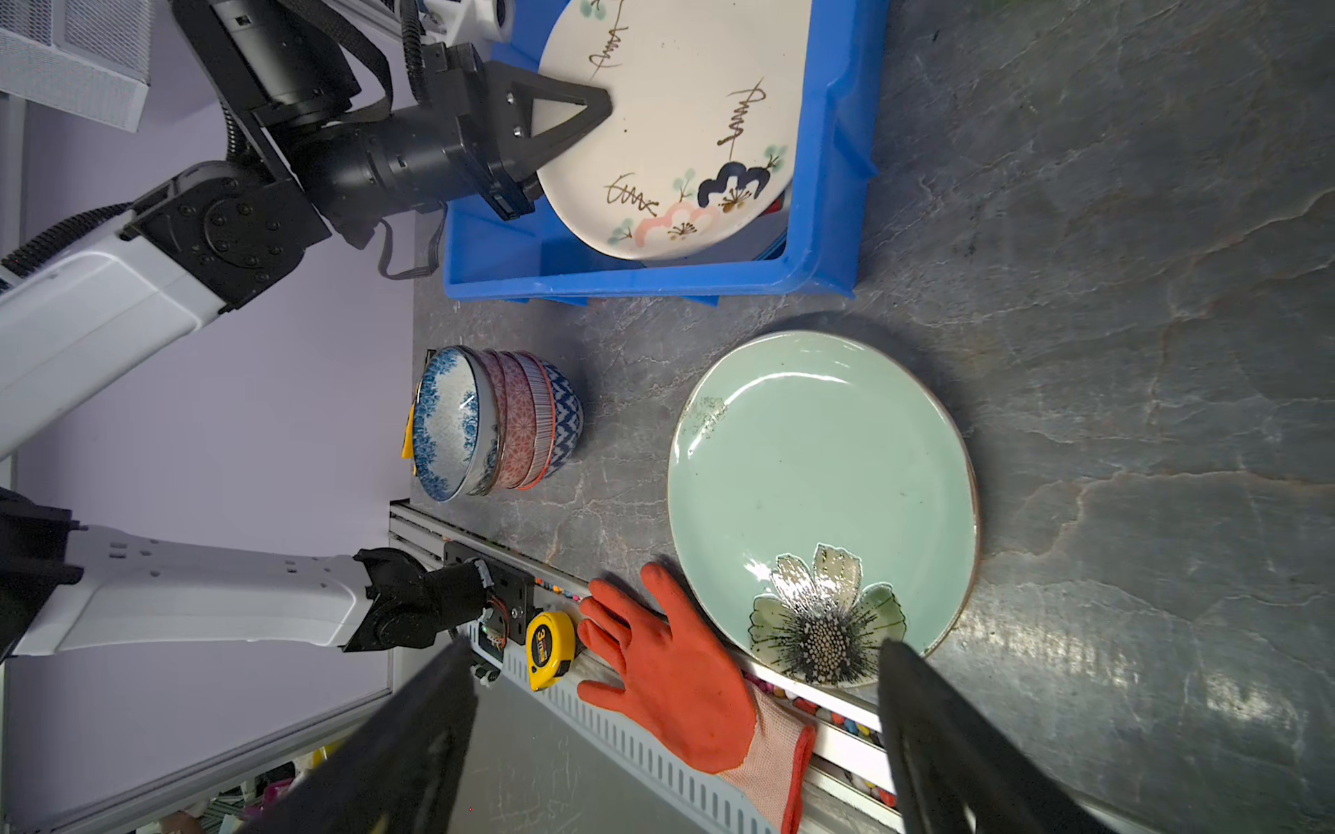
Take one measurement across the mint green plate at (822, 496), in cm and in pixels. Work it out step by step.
Actual size ≈ 19.5 cm
Edge pixels: (685, 573), (959, 436)
Apparent size = √((959 - 685)² + (573 - 436)²) = 306 px
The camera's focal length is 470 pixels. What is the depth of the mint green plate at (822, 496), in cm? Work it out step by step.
Distance = focal length × actual size / apparent size = 470 × 19.5 / 306 = 30.0 cm
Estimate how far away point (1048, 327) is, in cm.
22.4
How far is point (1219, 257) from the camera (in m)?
0.19
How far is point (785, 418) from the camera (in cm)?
30.2
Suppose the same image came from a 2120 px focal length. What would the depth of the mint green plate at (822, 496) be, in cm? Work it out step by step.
Distance = focal length × actual size / apparent size = 2120 × 19.5 / 306 = 135.1 cm
